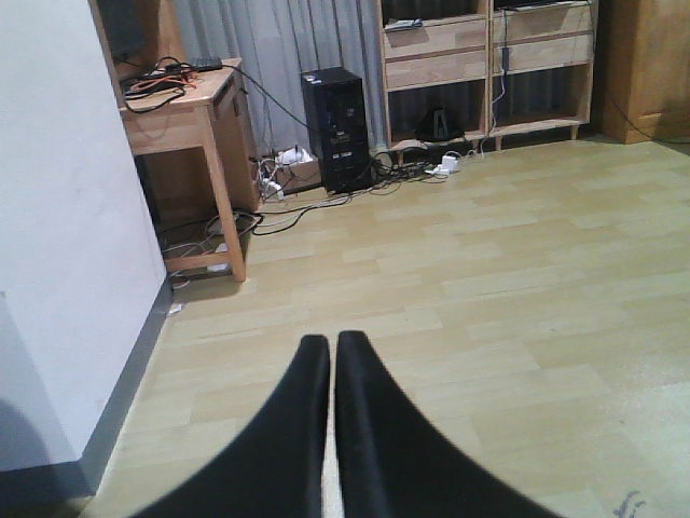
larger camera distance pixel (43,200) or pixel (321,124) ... pixel (321,124)
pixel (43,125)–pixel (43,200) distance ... 0.19 m
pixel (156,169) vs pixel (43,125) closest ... pixel (43,125)
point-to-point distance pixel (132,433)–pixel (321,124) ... 1.76 m
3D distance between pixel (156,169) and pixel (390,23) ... 1.48 m
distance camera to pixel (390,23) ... 2.92 m
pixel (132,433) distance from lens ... 1.44 m
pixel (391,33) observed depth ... 2.87 m
